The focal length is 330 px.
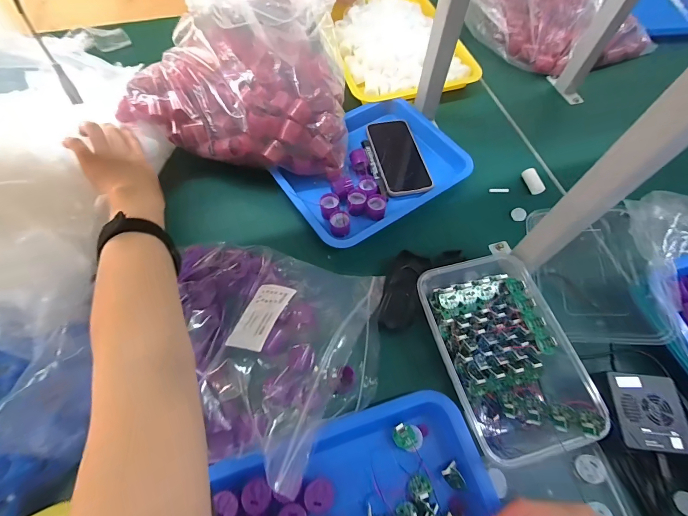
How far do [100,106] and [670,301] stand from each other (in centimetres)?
77.6

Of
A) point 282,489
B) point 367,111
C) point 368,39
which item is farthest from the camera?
point 368,39

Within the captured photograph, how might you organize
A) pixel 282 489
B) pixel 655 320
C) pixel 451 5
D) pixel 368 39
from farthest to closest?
1. pixel 368 39
2. pixel 451 5
3. pixel 655 320
4. pixel 282 489

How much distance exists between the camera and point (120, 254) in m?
0.28

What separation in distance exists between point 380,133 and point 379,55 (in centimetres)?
14.5

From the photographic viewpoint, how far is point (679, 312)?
0.39 meters

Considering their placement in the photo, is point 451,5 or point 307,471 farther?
point 451,5

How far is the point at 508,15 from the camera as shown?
658 mm

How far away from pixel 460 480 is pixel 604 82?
793 millimetres

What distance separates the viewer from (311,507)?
31.9 cm

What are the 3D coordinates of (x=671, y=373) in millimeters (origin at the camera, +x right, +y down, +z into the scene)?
(382, 135, 388)

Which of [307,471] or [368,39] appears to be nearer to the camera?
[307,471]

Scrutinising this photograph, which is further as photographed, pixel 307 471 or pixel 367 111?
pixel 367 111

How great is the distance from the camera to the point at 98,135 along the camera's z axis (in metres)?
0.38

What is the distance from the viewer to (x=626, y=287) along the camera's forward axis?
1.394 ft

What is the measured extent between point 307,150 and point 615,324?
0.48 metres

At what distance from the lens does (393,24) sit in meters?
0.68

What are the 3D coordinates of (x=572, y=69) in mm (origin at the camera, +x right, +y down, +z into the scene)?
(422, -348, 613)

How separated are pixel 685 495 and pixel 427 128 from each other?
56.4cm

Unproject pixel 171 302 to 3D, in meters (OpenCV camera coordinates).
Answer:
(-0.139, 0.036, 0.267)

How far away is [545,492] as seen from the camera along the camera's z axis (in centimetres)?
35.6

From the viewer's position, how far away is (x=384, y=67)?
638mm

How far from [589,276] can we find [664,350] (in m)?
0.11
